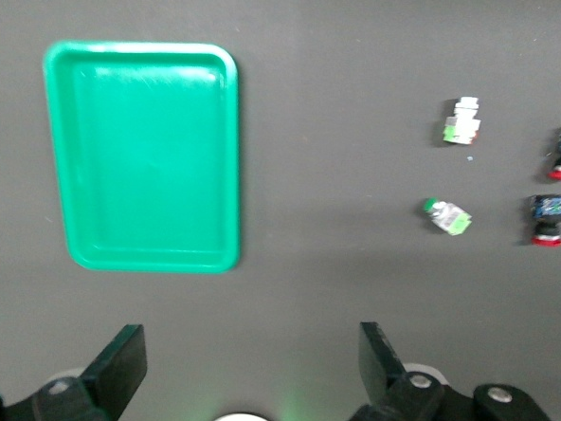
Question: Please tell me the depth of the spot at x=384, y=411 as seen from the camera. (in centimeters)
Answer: It's 8.6 cm away.

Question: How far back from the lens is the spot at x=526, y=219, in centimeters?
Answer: I'd say 57.2 cm.

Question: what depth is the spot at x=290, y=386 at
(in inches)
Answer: It's roughly 26.0 in from the lens.

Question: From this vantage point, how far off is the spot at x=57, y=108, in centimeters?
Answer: Approximately 50.7 cm.

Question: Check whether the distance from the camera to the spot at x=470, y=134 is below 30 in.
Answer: yes

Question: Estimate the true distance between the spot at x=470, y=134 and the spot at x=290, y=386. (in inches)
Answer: I'd say 20.1 in.

